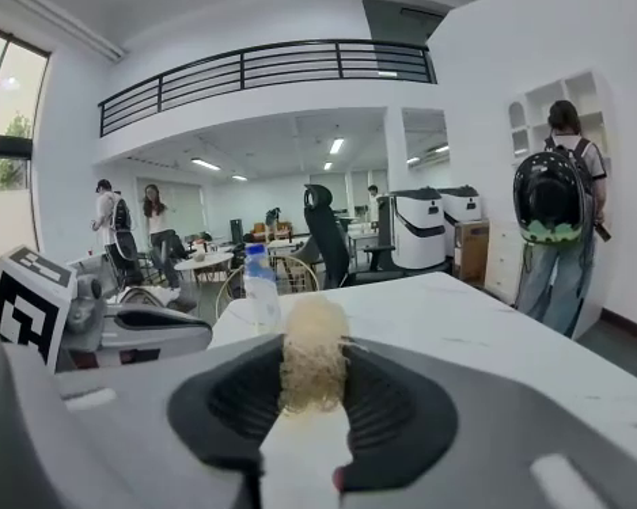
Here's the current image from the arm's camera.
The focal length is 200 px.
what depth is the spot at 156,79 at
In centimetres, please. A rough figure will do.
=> Looks like 220 centimetres.
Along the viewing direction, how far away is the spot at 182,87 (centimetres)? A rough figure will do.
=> Estimated at 232 centimetres.
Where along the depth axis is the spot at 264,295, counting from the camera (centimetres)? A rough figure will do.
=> That's 41 centimetres.
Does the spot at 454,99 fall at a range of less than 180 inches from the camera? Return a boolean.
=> true
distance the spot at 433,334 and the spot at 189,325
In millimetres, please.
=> About 404 millimetres apart.
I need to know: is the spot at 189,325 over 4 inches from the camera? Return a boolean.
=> true
